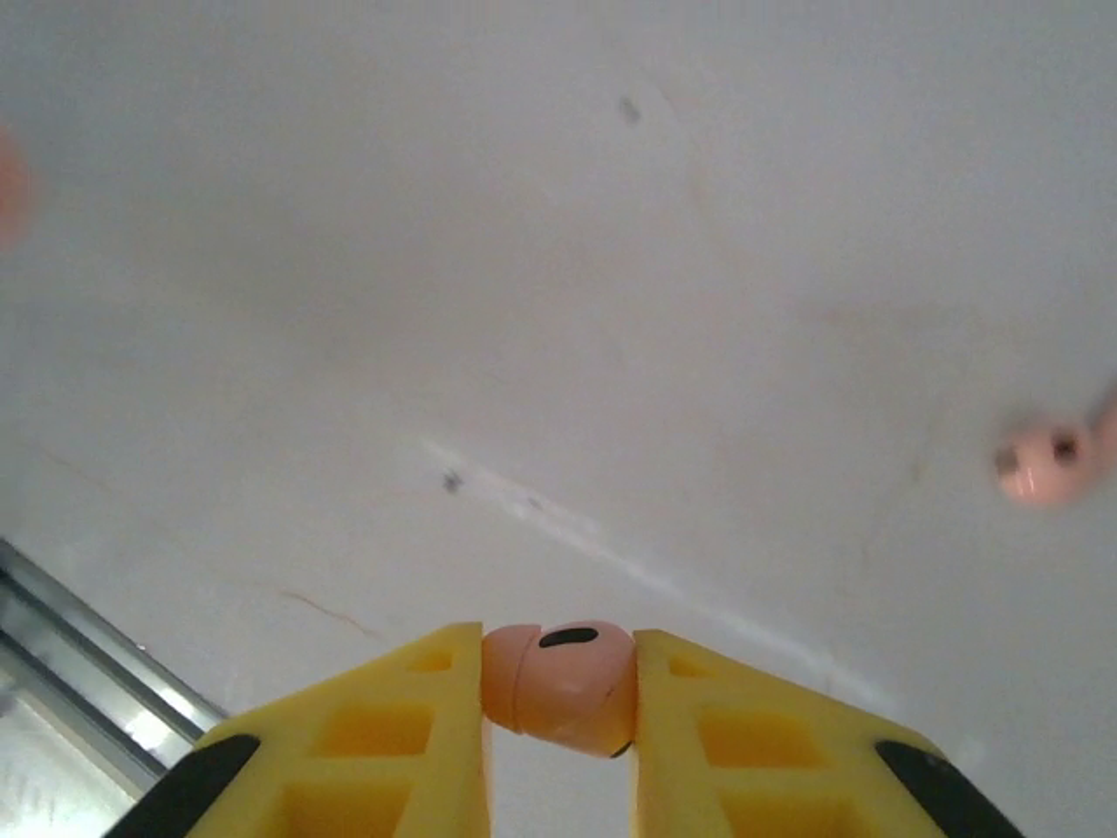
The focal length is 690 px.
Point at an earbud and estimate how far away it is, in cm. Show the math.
Pixel: (561, 685)
Edges: (559, 627), (559, 742)
Apparent size = 742 - 627 = 115 px
Real size ≈ 1.3 cm
Depth = focal length × real size / apparent size = 690 × 1.3 / 115 = 7.8 cm
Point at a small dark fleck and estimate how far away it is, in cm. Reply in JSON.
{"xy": [625, 105], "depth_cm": 16.9}
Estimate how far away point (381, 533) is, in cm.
21.8
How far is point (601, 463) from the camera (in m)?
0.185
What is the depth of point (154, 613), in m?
0.269
